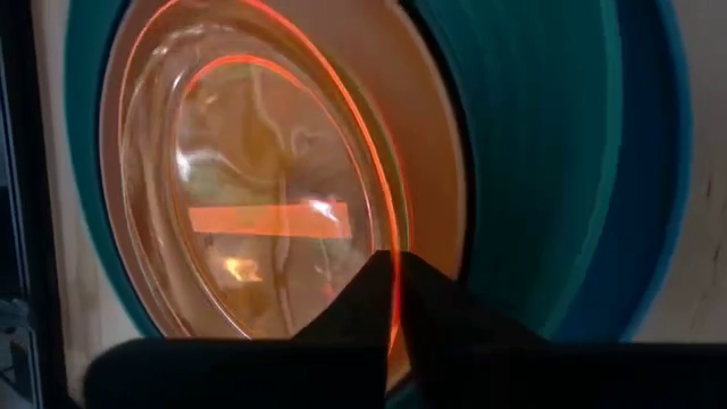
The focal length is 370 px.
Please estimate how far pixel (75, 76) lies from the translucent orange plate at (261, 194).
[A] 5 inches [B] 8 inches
[A]
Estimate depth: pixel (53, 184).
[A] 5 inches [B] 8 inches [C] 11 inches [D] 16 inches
[C]
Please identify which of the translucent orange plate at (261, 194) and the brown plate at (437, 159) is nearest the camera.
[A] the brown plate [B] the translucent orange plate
[A]
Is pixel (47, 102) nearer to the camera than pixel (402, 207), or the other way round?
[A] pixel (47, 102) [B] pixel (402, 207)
[B]
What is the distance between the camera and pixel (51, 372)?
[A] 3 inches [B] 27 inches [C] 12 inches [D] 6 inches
[C]
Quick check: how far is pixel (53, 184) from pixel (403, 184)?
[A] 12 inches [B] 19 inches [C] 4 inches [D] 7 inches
[A]
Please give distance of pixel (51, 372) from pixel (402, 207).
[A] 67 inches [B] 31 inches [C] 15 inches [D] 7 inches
[C]
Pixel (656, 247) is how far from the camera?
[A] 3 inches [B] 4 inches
[B]
